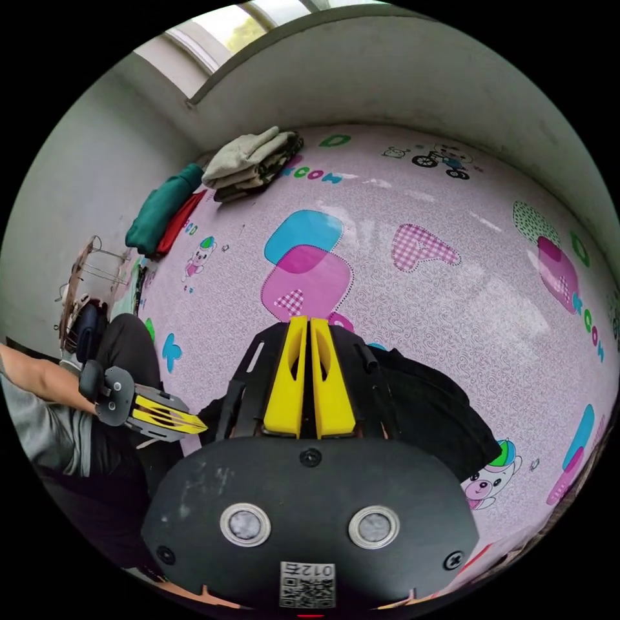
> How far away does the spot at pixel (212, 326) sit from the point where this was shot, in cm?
38 centimeters.
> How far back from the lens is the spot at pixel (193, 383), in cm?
36 centimeters.
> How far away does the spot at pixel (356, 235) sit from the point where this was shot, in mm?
311 millimeters.
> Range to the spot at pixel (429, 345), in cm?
22 centimeters.
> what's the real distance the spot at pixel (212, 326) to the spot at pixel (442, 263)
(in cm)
47 centimeters.
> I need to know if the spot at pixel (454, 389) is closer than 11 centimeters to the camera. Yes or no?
No.
